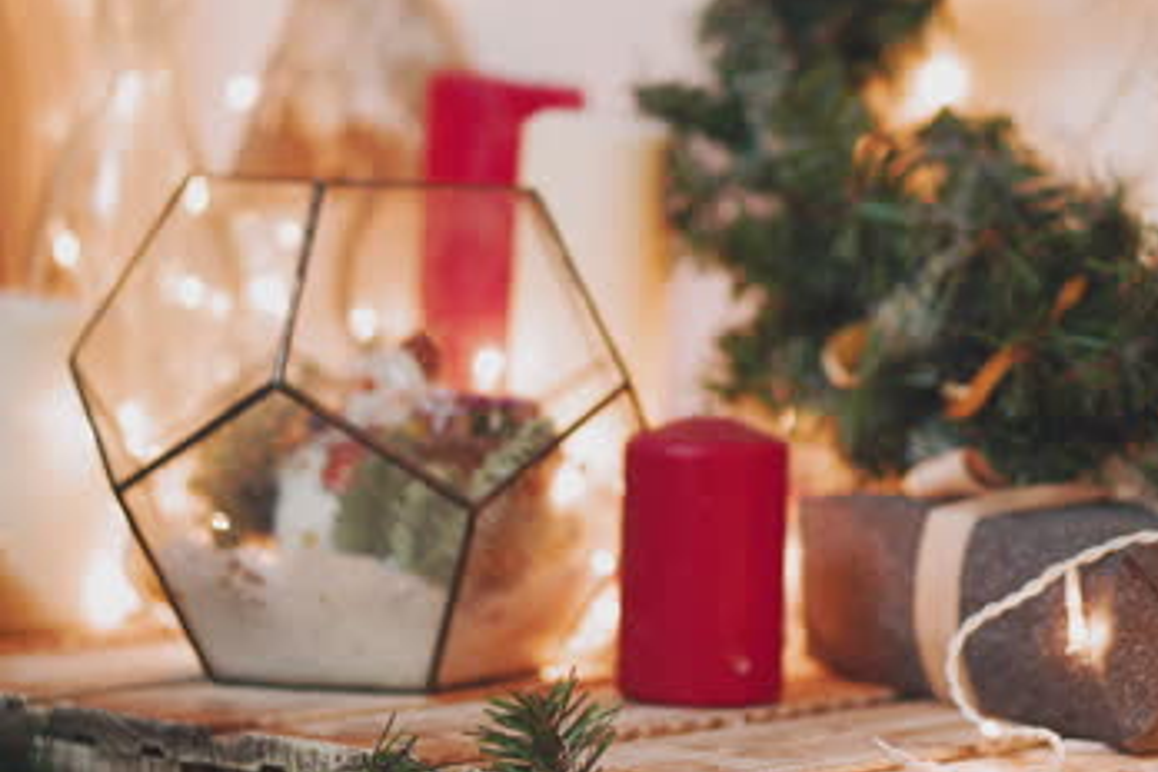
Would you mind estimating how wide the white candle located at (603,234) is in cm? A rough figure will do. Format: JSON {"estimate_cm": 7}
Does the brass terrarium frame located at (331,414) fit in 7.9 cm of space side to side? Format: JSON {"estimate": false}
Measure the width of the geometric glass terrarium located at (364,430) from the image. (Unit: cm) A rough figure will do. Format: JSON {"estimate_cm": 22}
The brass terrarium frame located at (331,414) or the white candle located at (603,234), which one's closer? Format: JSON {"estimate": "brass terrarium frame"}
